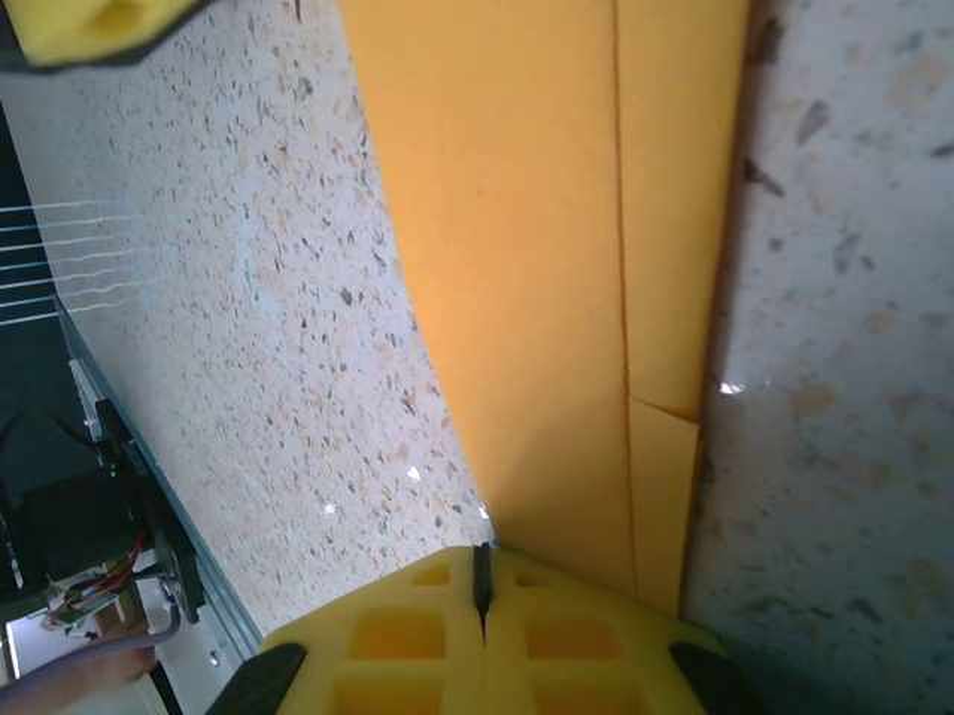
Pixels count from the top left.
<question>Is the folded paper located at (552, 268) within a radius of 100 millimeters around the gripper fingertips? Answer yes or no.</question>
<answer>yes</answer>
